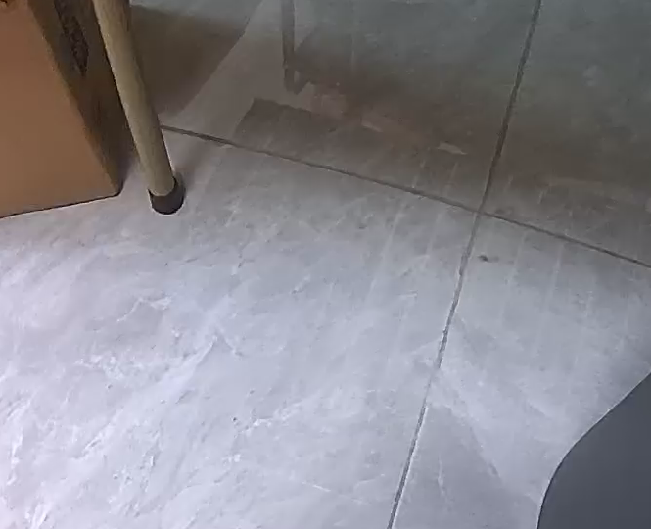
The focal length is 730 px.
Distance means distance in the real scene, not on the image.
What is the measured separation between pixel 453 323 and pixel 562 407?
92mm

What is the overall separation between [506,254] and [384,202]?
0.312 feet

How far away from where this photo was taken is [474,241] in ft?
1.68

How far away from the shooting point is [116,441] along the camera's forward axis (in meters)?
0.45

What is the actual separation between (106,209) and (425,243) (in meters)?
0.24

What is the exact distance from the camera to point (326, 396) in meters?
0.46

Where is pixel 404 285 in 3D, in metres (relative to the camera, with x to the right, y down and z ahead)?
(0.054, 0.014, 0.497)

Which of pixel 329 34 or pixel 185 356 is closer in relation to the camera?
pixel 185 356

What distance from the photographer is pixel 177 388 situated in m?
0.47

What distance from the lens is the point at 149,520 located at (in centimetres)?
42.9

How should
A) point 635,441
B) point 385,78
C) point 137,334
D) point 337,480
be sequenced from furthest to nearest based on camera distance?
point 385,78
point 137,334
point 337,480
point 635,441

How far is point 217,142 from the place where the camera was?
0.55 m

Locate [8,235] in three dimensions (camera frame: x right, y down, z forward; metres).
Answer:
(-0.242, -0.028, 0.522)

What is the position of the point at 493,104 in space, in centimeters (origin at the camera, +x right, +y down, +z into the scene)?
(13.2, -13.1, 56.9)

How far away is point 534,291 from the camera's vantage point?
0.49 m

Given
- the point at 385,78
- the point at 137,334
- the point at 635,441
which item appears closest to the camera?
the point at 635,441

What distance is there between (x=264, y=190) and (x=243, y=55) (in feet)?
0.45

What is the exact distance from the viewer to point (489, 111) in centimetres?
56.5

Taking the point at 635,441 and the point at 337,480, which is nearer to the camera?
the point at 635,441

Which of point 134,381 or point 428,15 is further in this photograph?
point 428,15

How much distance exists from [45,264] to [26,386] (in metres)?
0.09

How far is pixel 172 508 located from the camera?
0.43m

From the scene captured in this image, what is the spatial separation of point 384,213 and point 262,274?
9.7cm
